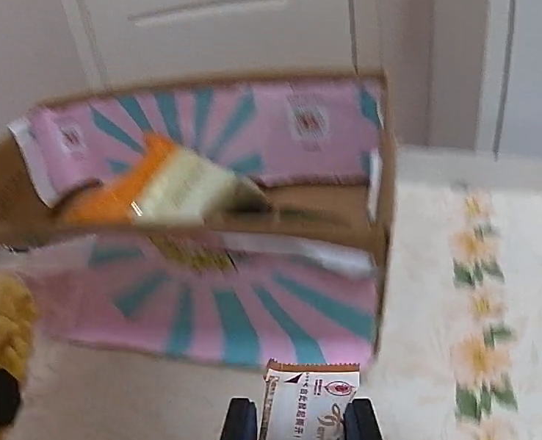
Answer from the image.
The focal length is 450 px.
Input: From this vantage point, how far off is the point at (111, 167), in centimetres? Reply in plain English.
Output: Measured from the camera, the point at (111, 167) is 39.6 centimetres away.
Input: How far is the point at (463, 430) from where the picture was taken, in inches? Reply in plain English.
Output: The camera sees the point at (463, 430) at a depth of 7.7 inches.
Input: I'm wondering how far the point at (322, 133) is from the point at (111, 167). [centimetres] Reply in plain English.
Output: The distance separating the point at (111, 167) and the point at (322, 133) is roughly 19.5 centimetres.
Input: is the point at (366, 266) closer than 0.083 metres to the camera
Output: No
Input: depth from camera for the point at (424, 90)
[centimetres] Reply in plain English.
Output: The point at (424, 90) lies at roughly 111.0 centimetres from the camera.
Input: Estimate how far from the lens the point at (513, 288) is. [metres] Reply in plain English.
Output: Looking through the camera, the point at (513, 288) is about 0.264 metres away.
